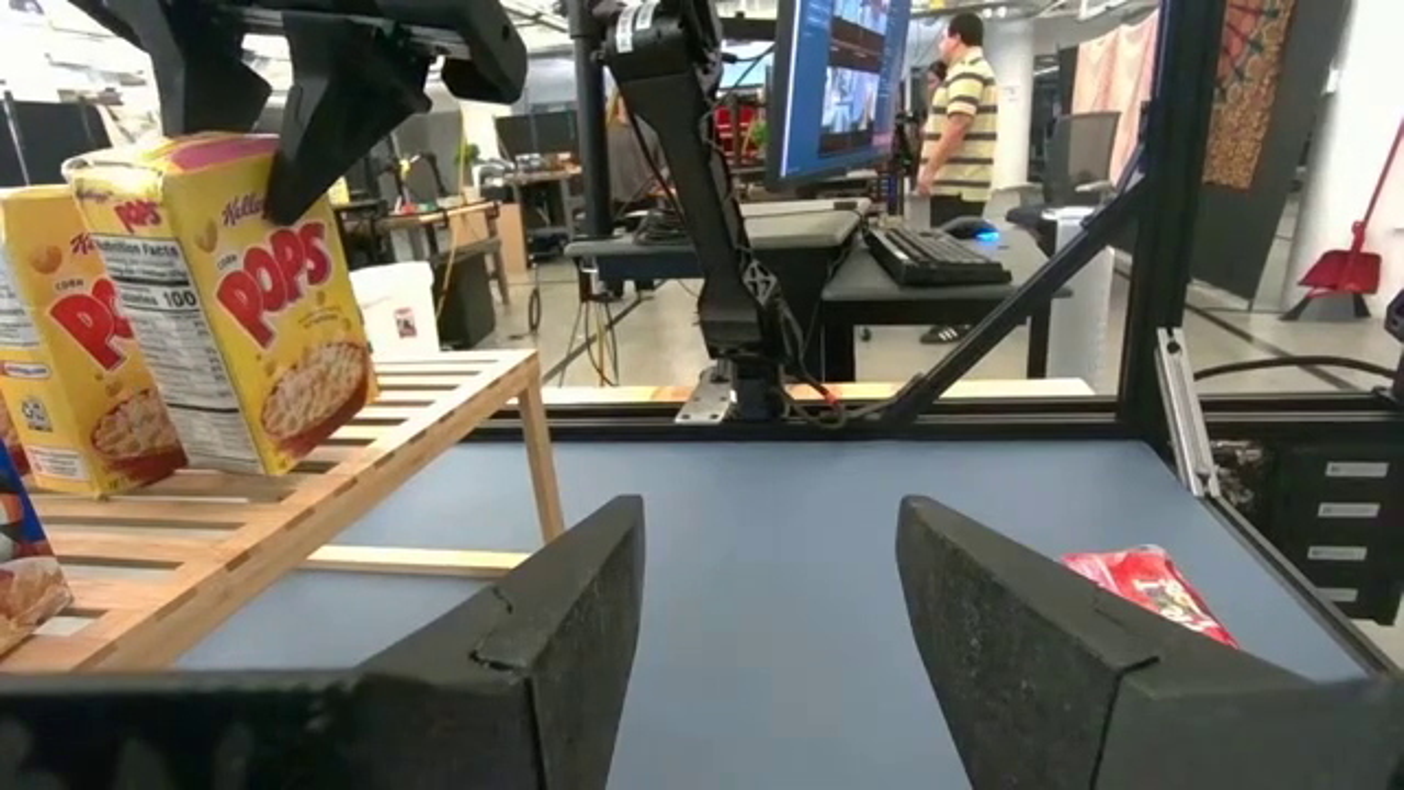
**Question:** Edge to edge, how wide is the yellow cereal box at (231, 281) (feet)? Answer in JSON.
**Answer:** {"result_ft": 0.3}

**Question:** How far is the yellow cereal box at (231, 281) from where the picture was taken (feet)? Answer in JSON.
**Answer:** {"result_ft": 0.9}

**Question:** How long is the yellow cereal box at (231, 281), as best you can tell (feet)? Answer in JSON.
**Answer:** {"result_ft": 0.4}

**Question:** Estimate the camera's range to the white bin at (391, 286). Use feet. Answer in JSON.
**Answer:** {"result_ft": 12.8}

